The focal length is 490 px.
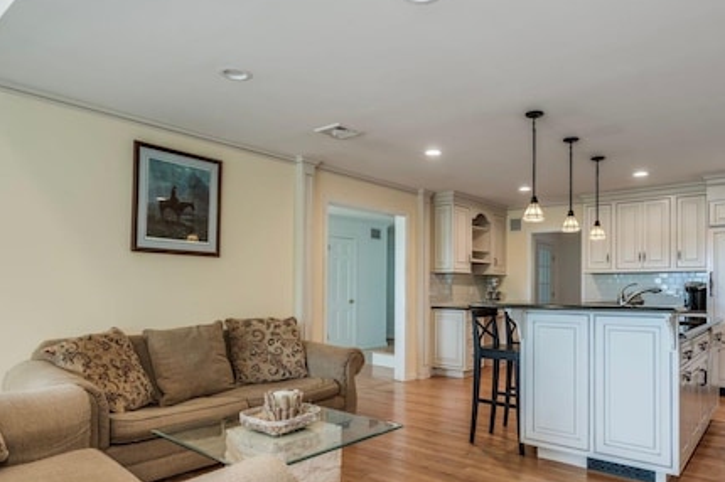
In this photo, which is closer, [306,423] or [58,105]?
[306,423]

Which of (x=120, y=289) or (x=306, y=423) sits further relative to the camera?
(x=120, y=289)

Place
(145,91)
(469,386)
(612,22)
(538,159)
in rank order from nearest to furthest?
(612,22), (145,91), (538,159), (469,386)

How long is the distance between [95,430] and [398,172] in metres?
3.75

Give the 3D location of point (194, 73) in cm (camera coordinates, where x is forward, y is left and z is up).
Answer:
(303, 94, 95)

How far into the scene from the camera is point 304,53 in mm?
2711

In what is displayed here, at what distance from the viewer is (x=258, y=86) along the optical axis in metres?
3.20

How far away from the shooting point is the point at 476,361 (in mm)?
3640

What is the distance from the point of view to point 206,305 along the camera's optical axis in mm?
4140

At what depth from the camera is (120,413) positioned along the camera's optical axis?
9.46ft

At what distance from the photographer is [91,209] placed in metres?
3.61

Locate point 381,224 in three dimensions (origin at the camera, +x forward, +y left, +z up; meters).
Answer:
(9.10, -0.40, 0.28)

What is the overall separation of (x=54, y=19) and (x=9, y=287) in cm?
167

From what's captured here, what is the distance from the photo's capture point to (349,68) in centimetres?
286

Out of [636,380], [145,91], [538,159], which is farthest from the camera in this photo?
[538,159]

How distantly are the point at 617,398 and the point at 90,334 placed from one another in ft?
11.2

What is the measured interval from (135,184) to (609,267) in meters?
5.29

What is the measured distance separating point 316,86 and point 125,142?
1.56 meters

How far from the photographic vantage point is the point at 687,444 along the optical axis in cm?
284

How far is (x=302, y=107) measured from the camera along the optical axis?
349 cm

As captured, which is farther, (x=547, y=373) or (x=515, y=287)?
(x=515, y=287)

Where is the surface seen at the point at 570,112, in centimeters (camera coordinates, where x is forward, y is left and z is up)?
(338, -147, 90)

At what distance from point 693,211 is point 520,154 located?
2.59 metres
